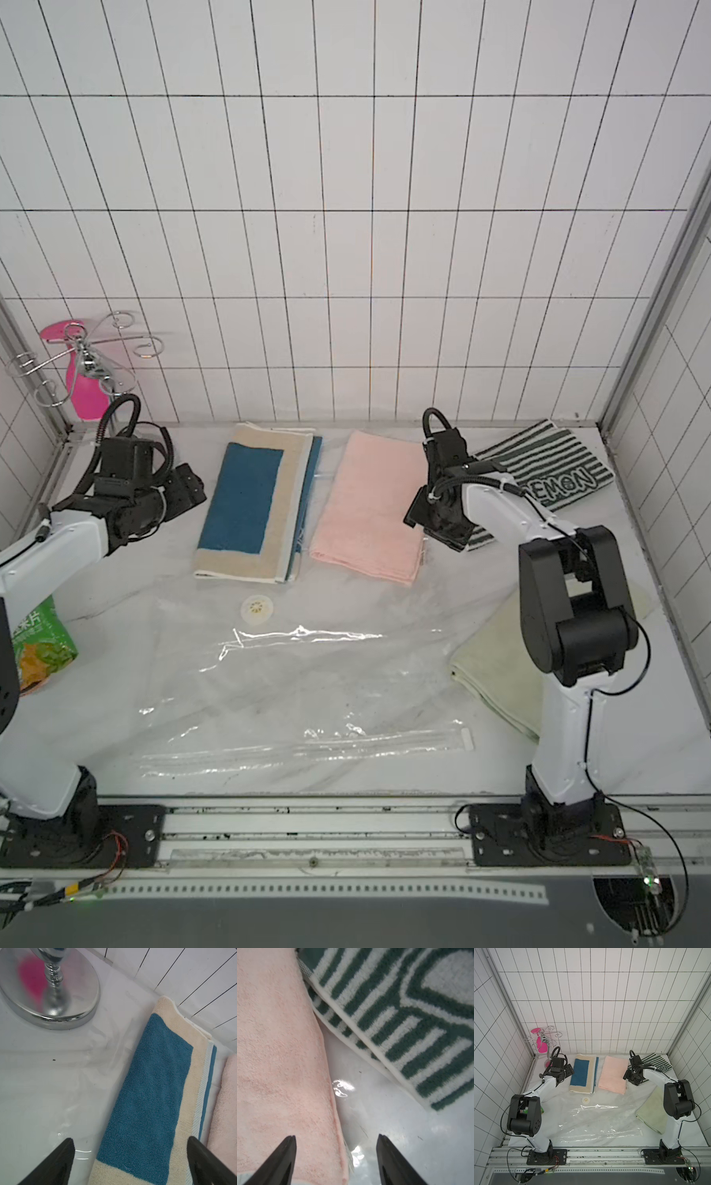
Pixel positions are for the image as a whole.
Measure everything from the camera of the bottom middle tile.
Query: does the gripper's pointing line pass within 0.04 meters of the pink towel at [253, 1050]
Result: no
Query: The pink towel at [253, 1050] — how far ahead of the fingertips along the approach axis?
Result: 7.3 centimeters forward.
